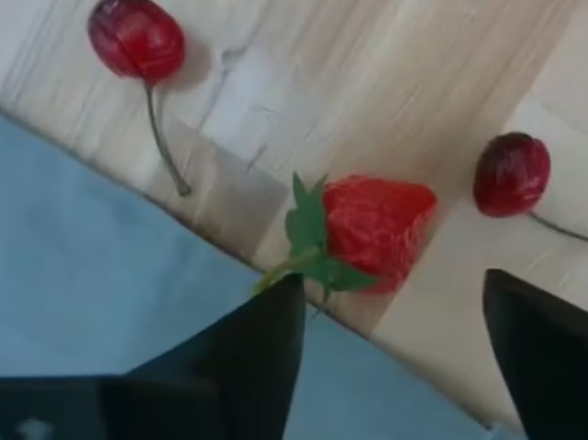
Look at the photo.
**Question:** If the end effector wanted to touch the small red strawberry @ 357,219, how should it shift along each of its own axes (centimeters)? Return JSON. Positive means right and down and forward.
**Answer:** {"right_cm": -0.9, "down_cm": -1.5, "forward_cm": 1.0}

